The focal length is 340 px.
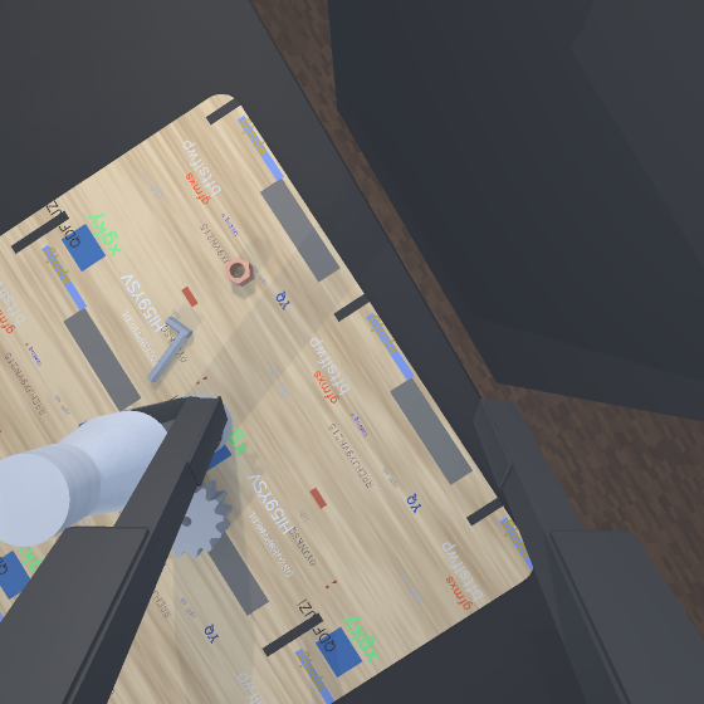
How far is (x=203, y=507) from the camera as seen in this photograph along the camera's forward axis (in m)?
0.215

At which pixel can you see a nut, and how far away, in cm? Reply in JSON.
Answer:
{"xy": [231, 269], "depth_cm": 22.7}

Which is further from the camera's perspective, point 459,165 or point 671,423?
point 671,423

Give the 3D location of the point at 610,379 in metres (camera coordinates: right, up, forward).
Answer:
(0.452, -0.047, 0.586)

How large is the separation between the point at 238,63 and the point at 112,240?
0.153 meters

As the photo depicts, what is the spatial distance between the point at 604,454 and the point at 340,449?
1274 mm

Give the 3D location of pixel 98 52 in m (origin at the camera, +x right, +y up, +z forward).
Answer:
(-0.180, 0.213, 0.238)

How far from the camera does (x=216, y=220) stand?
233mm

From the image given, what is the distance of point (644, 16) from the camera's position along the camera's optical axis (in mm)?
291

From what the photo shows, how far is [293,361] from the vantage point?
0.230m

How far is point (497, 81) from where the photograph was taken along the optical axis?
18.57 inches

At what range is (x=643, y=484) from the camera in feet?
3.688

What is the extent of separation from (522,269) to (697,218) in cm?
32.2

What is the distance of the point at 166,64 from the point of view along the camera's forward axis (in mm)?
237

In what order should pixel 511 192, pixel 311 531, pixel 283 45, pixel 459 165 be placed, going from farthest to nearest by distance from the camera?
pixel 283 45 > pixel 459 165 > pixel 511 192 > pixel 311 531

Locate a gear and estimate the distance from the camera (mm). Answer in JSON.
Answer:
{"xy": [203, 521], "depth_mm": 214}

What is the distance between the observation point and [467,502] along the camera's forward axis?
0.226m

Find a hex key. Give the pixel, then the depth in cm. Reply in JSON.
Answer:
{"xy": [172, 347], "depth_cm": 22.6}

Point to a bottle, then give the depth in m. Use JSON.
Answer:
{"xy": [83, 472], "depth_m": 0.115}

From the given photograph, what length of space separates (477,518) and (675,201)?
15.10 inches

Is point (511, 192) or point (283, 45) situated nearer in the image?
point (511, 192)
